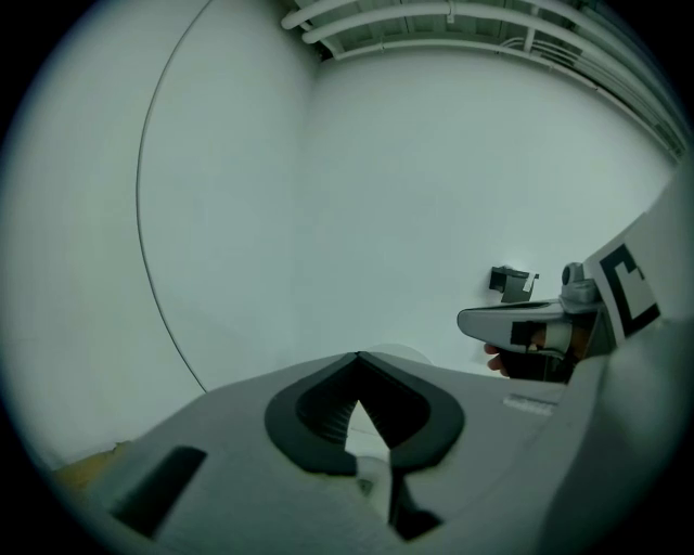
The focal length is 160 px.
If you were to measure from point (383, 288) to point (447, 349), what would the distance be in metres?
0.419

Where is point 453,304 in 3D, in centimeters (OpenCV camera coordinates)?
(45.0, 12.1, 63.1)

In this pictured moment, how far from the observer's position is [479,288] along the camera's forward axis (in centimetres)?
58.3

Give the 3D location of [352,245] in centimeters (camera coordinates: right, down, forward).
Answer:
(1.8, -14.7, 77.3)

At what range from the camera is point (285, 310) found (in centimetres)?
89.5

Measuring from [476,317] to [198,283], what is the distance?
72.9cm

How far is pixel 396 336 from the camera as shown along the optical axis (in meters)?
0.744

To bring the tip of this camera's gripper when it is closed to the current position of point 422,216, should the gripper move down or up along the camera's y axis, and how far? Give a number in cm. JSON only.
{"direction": "up", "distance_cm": 31.0}

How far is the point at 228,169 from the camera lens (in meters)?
0.479

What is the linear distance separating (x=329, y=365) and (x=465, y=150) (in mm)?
916

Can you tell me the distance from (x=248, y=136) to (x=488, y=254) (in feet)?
3.704

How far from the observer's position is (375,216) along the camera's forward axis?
0.717 m

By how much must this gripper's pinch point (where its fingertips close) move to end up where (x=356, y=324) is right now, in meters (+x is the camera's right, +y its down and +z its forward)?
(0.027, 0.195, 0.705)

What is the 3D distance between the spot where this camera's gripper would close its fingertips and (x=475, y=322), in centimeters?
11.4

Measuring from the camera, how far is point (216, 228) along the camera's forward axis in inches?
19.45

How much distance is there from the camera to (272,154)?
647 mm

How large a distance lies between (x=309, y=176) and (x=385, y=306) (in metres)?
0.803

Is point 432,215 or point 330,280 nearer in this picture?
point 432,215

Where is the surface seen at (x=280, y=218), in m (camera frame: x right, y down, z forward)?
(-0.354, -0.297, 0.780)

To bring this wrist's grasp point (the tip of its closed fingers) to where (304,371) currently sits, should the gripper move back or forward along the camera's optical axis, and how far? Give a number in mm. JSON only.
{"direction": "back", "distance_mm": 26}

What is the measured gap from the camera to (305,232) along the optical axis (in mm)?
863

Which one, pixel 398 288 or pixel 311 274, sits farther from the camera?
pixel 311 274

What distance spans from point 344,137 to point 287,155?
317mm

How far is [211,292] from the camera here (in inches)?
19.92
